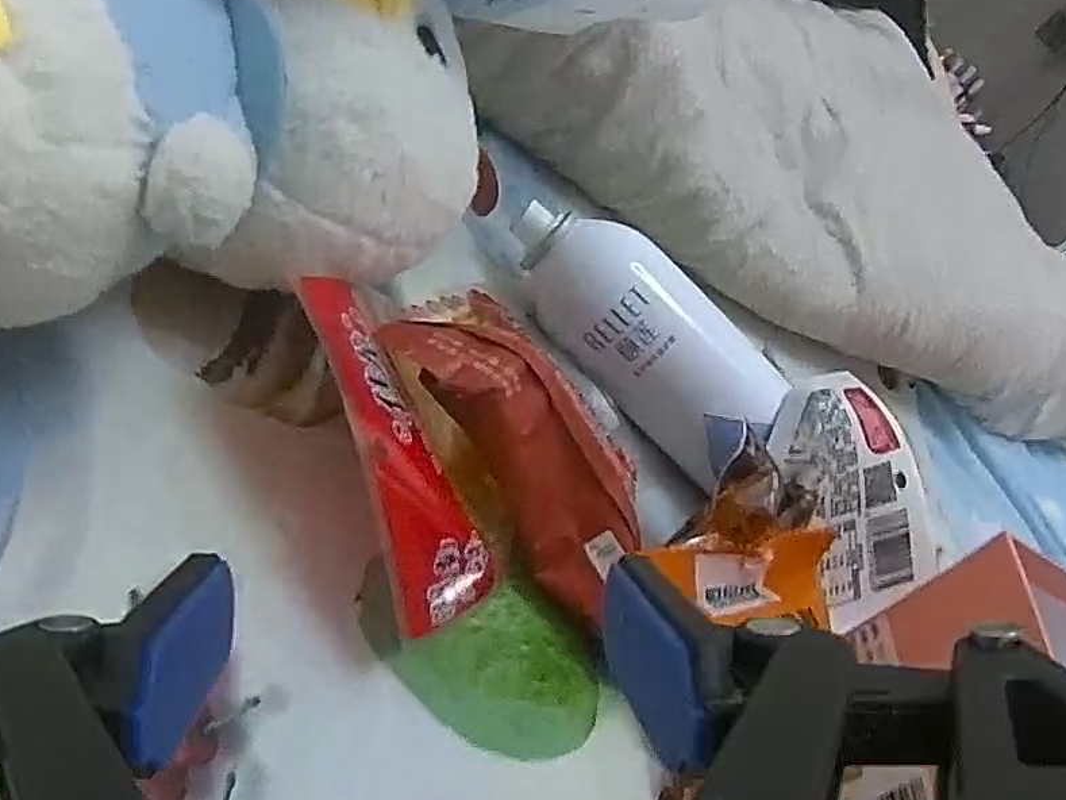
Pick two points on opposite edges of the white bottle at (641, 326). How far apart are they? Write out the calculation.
Physical size ≈ 5.7 cm
Edge pixels: (591, 376), (690, 278)
Apparent size = sqrt((690 - 591)^2 + (376 - 278)^2) = 139 px
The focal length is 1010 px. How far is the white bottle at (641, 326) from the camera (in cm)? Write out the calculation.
Depth = focal length * physical size / apparent size = 1010 * 5.7 / 139 = 41.4 cm
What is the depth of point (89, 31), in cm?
21.1
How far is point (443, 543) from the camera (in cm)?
27.9
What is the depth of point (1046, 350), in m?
0.658
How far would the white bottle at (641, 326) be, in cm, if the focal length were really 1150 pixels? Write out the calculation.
Depth = focal length * physical size / apparent size = 1150 * 5.7 / 139 = 47.2 cm
